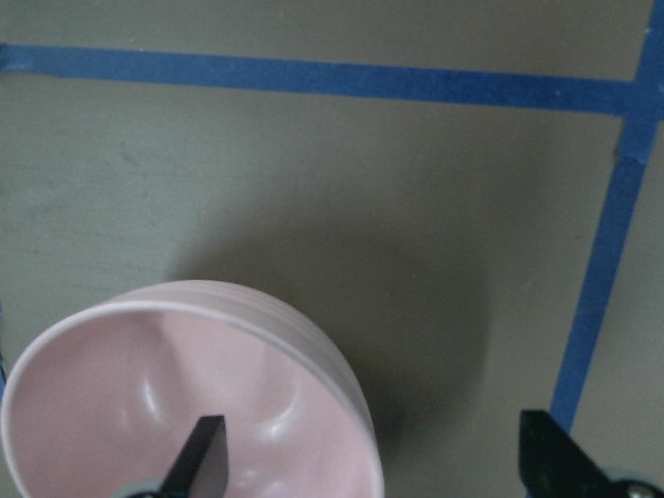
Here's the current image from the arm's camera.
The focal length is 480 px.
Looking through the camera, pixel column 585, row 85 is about 14.7 cm away.
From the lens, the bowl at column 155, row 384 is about 19.8 cm away.
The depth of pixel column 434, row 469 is 20.3 cm.
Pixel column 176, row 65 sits 16.1 cm from the camera.
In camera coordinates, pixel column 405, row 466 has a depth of 20.4 cm.
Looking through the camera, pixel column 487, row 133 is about 15.5 cm away.
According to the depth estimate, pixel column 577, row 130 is 15.1 cm from the camera.
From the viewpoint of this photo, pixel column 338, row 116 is 16.0 cm away.
